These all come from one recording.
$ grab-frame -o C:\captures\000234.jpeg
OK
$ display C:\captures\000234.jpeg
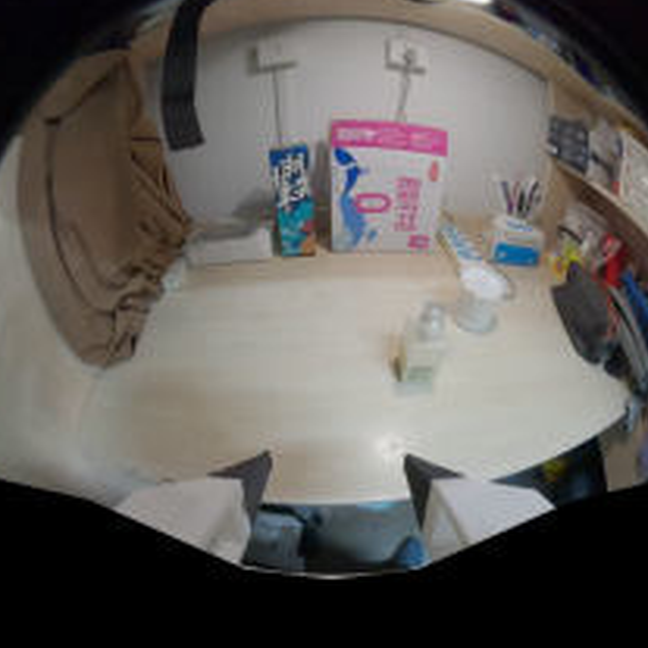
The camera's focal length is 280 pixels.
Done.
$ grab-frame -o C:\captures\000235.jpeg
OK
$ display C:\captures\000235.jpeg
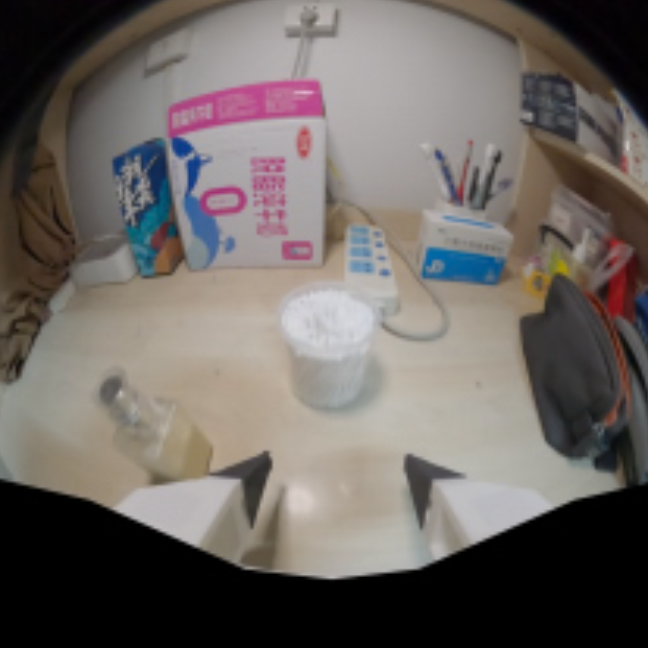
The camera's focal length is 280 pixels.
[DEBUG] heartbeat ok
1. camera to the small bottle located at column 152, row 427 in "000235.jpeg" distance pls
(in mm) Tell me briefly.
About 131 millimeters from the camera.
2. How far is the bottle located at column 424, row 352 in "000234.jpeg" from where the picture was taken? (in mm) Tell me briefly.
Around 286 millimeters.
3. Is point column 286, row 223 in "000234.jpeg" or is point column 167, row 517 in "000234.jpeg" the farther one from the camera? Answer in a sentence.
It would be point column 286, row 223 in "000234.jpeg".
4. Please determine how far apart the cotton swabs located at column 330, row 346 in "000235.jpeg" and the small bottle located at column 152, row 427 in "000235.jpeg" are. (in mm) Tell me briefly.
About 131 millimeters, straight-line.
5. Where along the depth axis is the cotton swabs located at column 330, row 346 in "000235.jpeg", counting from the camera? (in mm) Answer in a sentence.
Its depth is about 190 millimeters.
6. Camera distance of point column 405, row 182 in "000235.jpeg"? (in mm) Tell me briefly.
439 millimeters or so.
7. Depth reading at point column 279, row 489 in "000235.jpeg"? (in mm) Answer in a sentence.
It's roughly 179 millimeters from the lens.
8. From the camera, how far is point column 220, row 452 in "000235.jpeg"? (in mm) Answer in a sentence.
It's about 199 millimeters away.
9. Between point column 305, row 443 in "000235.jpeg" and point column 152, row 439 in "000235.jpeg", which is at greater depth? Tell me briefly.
Looks like point column 305, row 443 in "000235.jpeg".
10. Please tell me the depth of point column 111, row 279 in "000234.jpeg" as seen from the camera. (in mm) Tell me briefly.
Close to 344 millimeters.
